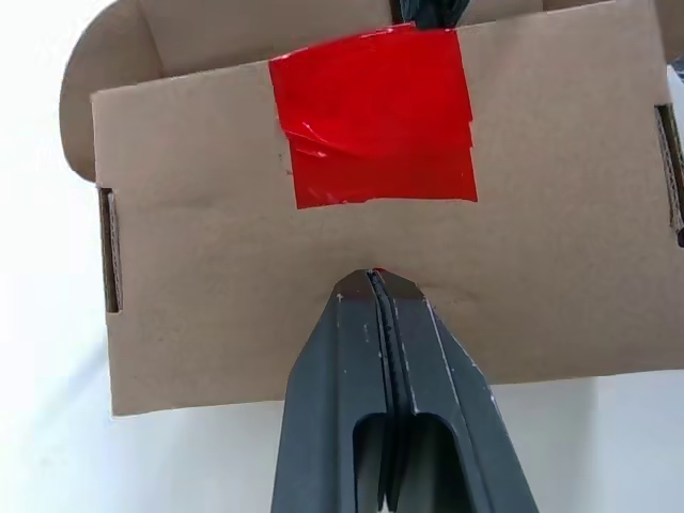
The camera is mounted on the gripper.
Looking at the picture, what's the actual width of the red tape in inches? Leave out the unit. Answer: 1.8
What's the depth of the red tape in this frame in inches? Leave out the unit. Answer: 4.2
